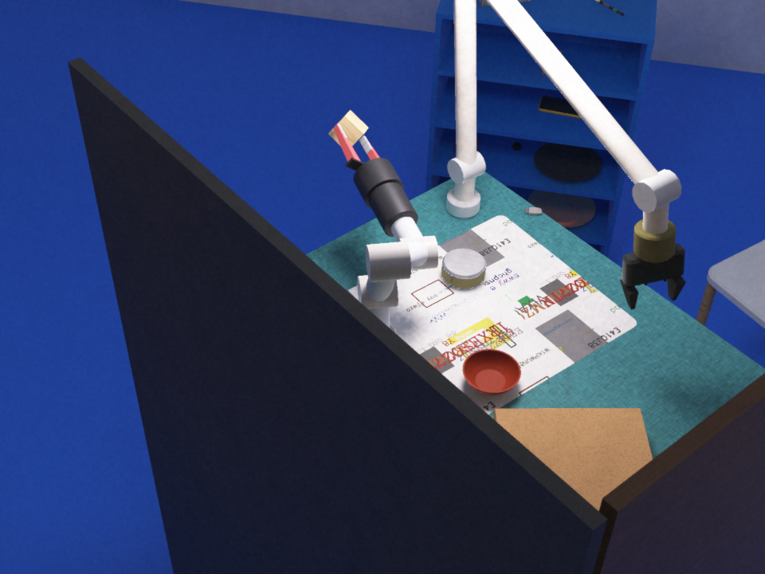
<question>Is the distance from the camera to the spot at (266,158) smaller than the distance from the camera to the can at (463,269)? (Y/N)</question>
<answer>N</answer>
<question>Estimate depth: the bowl at (491,371). In meters, please. Number only.</question>
<answer>1.95</answer>
<question>I need to know which of the cube at (351,127) and the spot at (662,250) is farther from the camera.</question>
<answer>cube at (351,127)</answer>
<question>What's the depth of the spot at (599,496) in this frame in meters? Number only.</question>
<answer>1.72</answer>
<question>Range to the spot at (630,436) in meters? Number only.</question>
<answer>1.80</answer>
<question>Depth-wise, which is further back, the spot at (64,263) or the spot at (550,60)?</question>
<answer>spot at (64,263)</answer>
